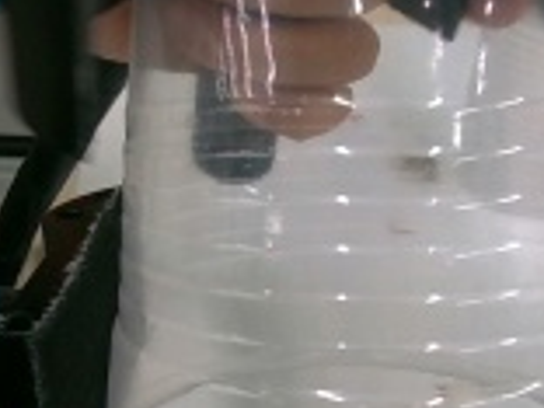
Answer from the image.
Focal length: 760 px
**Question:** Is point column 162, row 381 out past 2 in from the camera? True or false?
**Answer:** true

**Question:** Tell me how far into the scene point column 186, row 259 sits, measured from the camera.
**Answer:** 87 mm

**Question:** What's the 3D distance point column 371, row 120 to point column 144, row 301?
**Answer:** 34 mm

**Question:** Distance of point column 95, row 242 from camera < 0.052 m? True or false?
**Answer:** false

